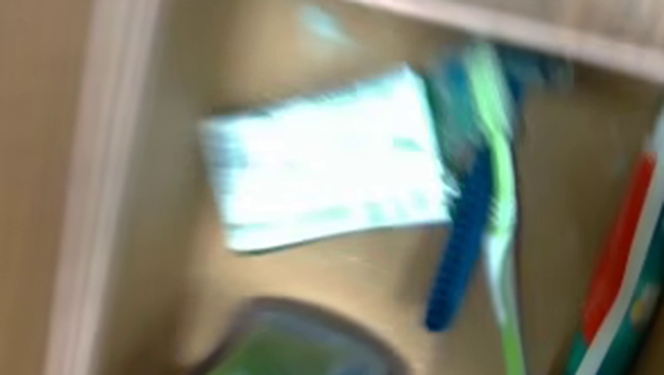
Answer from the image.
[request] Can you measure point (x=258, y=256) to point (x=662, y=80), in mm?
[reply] 179 mm
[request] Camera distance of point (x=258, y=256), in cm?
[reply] 32.7 cm
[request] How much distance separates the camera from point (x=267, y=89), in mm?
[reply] 308 mm
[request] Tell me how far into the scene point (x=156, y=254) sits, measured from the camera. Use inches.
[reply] 11.0 in
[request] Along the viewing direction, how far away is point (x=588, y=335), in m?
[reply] 0.296 m
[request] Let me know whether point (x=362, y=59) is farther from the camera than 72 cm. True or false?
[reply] false
